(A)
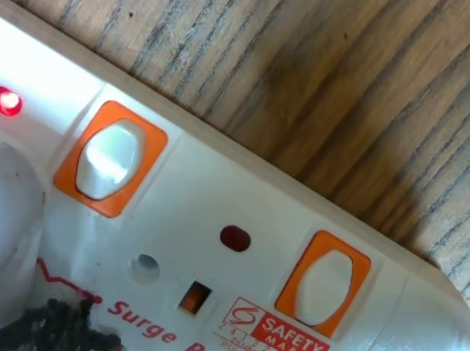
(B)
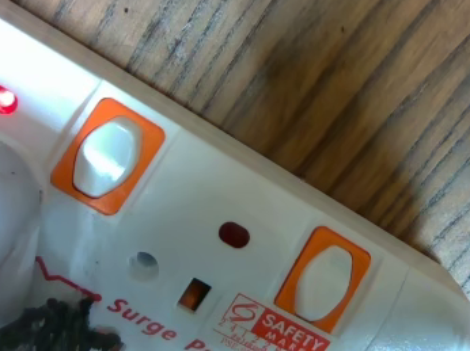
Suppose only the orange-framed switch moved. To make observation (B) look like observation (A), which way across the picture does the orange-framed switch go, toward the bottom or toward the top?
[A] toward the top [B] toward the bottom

A

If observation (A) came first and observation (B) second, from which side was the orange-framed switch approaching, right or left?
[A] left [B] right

A

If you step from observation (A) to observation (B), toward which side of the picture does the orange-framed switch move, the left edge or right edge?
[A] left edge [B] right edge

B

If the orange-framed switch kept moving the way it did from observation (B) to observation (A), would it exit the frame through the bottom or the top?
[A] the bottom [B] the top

B

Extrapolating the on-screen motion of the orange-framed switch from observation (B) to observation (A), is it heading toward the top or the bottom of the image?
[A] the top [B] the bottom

A

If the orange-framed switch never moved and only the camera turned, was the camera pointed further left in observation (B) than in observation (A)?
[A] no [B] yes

B

